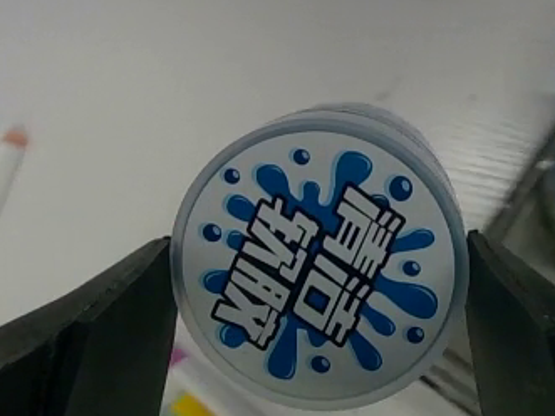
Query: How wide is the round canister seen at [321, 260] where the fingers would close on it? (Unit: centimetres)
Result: About 6.3 centimetres, judging by the image.
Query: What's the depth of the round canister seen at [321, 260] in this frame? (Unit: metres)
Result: The round canister seen at [321, 260] sits about 0.139 metres away.
